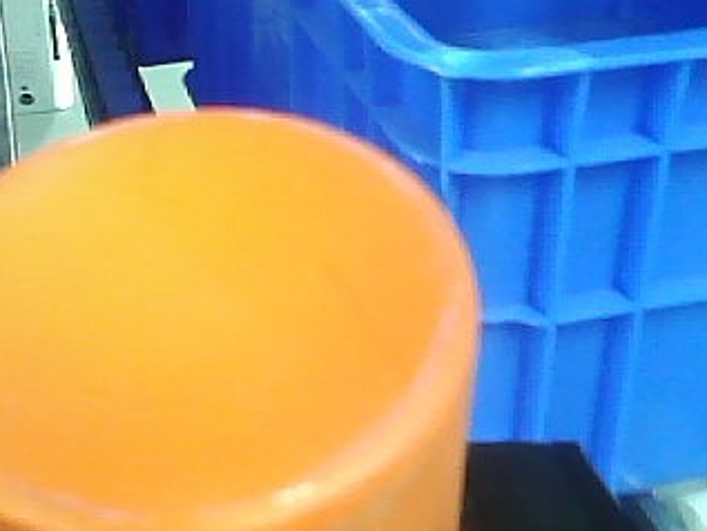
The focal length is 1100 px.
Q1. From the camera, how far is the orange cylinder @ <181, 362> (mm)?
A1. About 79 mm

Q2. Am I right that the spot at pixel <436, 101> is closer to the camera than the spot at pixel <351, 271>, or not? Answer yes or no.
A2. No

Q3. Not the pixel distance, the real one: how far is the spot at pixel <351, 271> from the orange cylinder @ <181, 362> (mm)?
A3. About 15 mm

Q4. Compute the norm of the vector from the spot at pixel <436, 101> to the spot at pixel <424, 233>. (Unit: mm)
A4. About 193 mm

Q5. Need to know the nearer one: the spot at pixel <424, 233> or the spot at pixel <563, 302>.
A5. The spot at pixel <424, 233>

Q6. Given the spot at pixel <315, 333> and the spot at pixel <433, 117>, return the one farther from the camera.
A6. The spot at pixel <433, 117>

